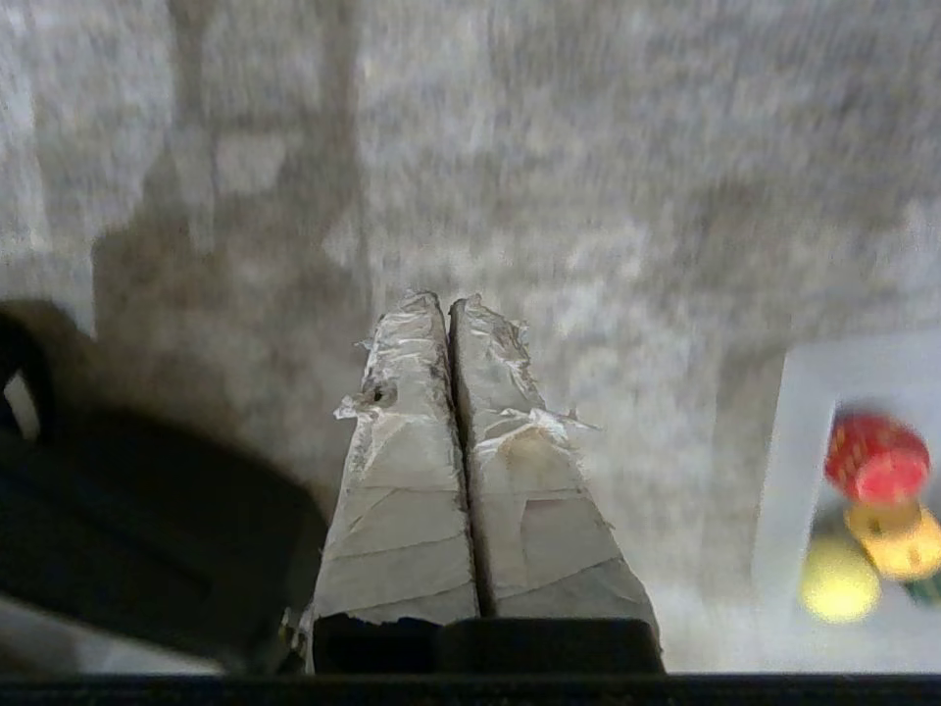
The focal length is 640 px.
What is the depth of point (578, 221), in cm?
41.3
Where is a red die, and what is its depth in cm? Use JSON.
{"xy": [877, 457], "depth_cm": 45.3}
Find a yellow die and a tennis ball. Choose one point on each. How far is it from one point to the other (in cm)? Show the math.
Yellow die: at (899, 538), depth ~ 47.4 cm
Tennis ball: at (836, 584), depth ~ 49.3 cm
Offset in the image plane ~ 5.4 cm
Depth offset = 49.3 - 47.4 = 1.9 cm
Straight-line distance = sqrt(offset in the image plane**2 + depth offset**2) = sqrt(5.4**2 + 1.9**2) = 5.7 cm
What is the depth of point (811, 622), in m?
0.60
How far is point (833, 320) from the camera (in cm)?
44.1
